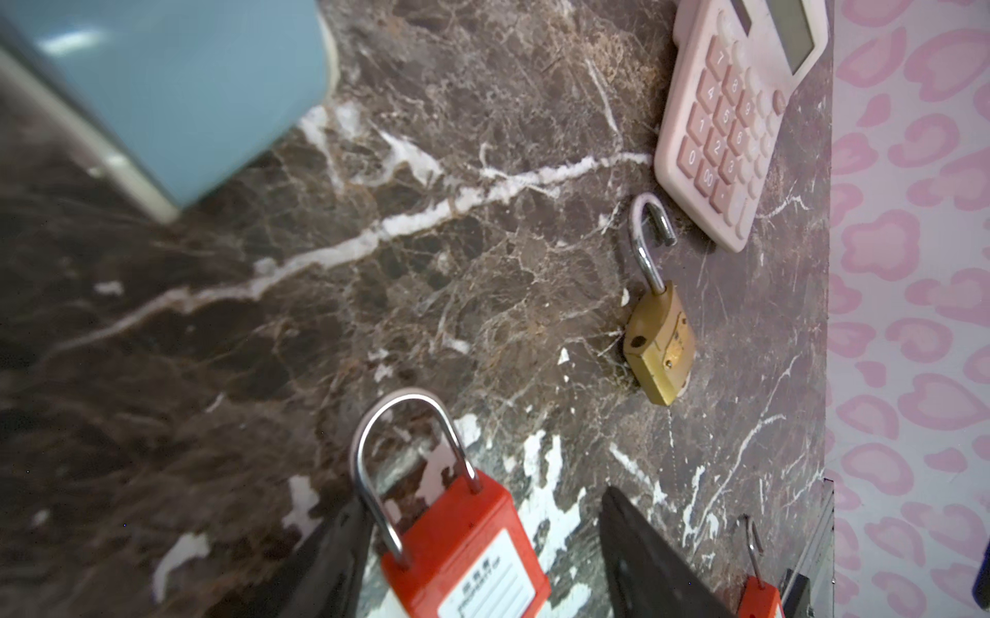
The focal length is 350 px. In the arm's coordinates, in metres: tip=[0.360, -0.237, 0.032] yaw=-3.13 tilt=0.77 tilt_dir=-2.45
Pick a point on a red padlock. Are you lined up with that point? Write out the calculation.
Red padlock: at (465, 551)
Where the gripper would land if it went straight down: (434, 475)
Error right in the image ≈ -0.001 m
Error up in the image ≈ -0.013 m
Image right, in the arm's axes = (cos(yaw), sin(yaw)) = (cos(-3.13), sin(-3.13)) = (-1.000, -0.012)
Image up, in the arm's axes = (-sin(yaw), cos(yaw)) = (0.012, -1.000)
Move = error right · image right + error up · image up = -0.001 · (-1.000, -0.012) + (-0.013) · (0.012, -1.000) = (0.001, 0.013) m
New position = tip + move = (0.360, -0.237) + (0.001, 0.013) = (0.361, -0.224) m
Distance to move = √(0.001² + 0.013²) = 0.013 m
Lined up (within 0.02 m)? 0.013 < 0.02, so yes
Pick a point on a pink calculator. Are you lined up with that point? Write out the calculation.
Pink calculator: at (733, 117)
Where the gripper would land if it went straight down: (434, 475)
Error right in the image ≈ 0.179 m
Error up in the image ≈ 0.151 m
Image right, in the arm's axes = (cos(yaw), sin(yaw)) = (cos(-3.13), sin(-3.13)) = (-1.000, -0.012)
Image up, in the arm's axes = (-sin(yaw), cos(yaw)) = (0.012, -1.000)
Move = error right · image right + error up · image up = 0.179 · (-1.000, -0.012) + 0.151 · (0.012, -1.000) = (-0.177, -0.153) m
New position = tip + move = (0.360, -0.237) + (-0.177, -0.153) = (0.183, -0.390) m
Distance to move = √((-0.177)² + (-0.153)²) = 0.234 m
Lined up (within 0.02 m)? 0.234 ≥ 0.02, so no
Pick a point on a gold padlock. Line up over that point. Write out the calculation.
Gold padlock: at (661, 343)
Where the gripper would land if it went straight down: (434, 475)
Error right in the image ≈ 0.112 m
Error up in the image ≈ 0.034 m
Image right, in the arm's axes = (cos(yaw), sin(yaw)) = (cos(-3.13), sin(-3.13)) = (-1.000, -0.012)
Image up, in the arm's axes = (-sin(yaw), cos(yaw)) = (0.012, -1.000)
Move = error right · image right + error up · image up = 0.112 · (-1.000, -0.012) + 0.034 · (0.012, -1.000) = (-0.112, -0.035) m
New position = tip + move = (0.360, -0.237) + (-0.112, -0.035) = (0.248, -0.272) m
Distance to move = √((-0.112)² + (-0.035)²) = 0.117 m
Lined up already (within 0.02 m)? 0.117 ≥ 0.02, so no
